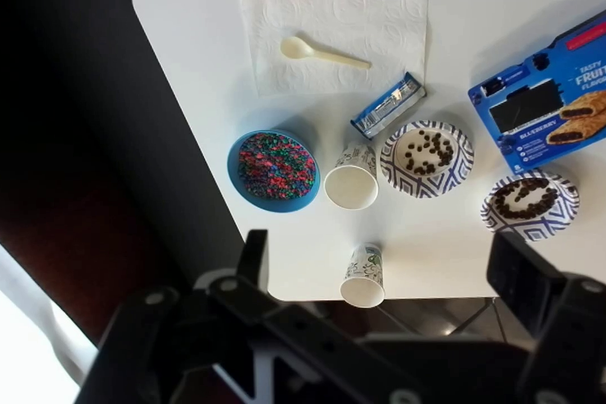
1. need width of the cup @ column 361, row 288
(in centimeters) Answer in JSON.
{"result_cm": 7.1}
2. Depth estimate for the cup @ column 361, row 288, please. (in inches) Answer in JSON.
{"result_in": 33.3}
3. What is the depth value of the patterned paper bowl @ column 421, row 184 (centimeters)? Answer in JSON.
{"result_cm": 73.7}
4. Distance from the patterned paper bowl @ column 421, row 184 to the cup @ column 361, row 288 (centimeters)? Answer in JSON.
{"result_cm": 25.2}
